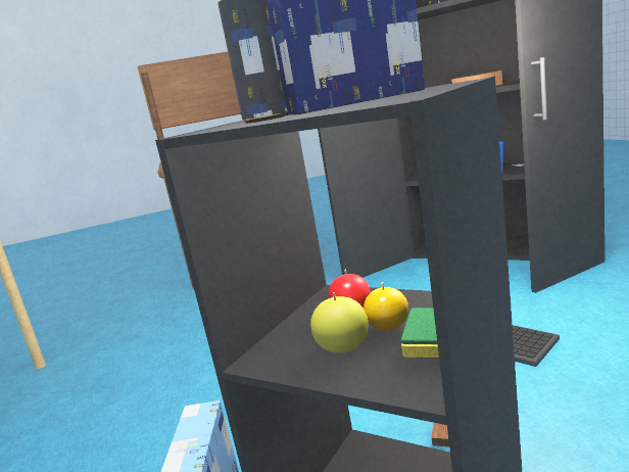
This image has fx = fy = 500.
Question: Figure out whether the spot at pixel (x=238, y=109) or the can near (x=252, y=55) is nearer the camera. Reply in plain English.
Answer: Between the can near (x=252, y=55) and the spot at pixel (x=238, y=109), the one more in the foreground is the can near (x=252, y=55).

Question: Estimate the true distance between the spot at pixel (x=319, y=67) and the can near (x=252, y=55). (in centimetres) Reply in plain English.
Answer: The vector from the spot at pixel (x=319, y=67) to the can near (x=252, y=55) has a length of 7.4 cm.

Question: What's the 3D distance the spot at pixel (x=296, y=226) to the spot at pixel (x=341, y=128) (centimetres)? Reply in plain English.
Answer: The spot at pixel (x=296, y=226) and the spot at pixel (x=341, y=128) sit about 84.0 cm from each other.

Question: Give the depth of the spot at pixel (x=236, y=16) relative to the camera. (in centimetres) Reply in plain English.
Answer: Measured from the camera, the spot at pixel (x=236, y=16) is 52.0 cm away.

Question: Is the distance from the camera to the spot at pixel (x=341, y=128) smaller than the distance from the camera to the spot at pixel (x=311, y=446)? Write 1 for yes and 0 for no.
Answer: 0

Question: What's the depth of the spot at pixel (x=543, y=346) in this frame (centimetres)? Reply in plain English.
Answer: From the viewpoint of this photo, the spot at pixel (x=543, y=346) is 109.1 cm away.

Question: Camera distance of the spot at pixel (x=296, y=226) (centimetres)? Reply in plain English.
Answer: In this image, the depth of the spot at pixel (x=296, y=226) is roughly 78.3 cm.

Question: What distance is there between the spot at pixel (x=236, y=16) and the spot at pixel (x=311, y=446) (centimetres)? Reply in plain English.
Answer: Taking depth into account, the spot at pixel (x=236, y=16) and the spot at pixel (x=311, y=446) are 65.7 cm apart.

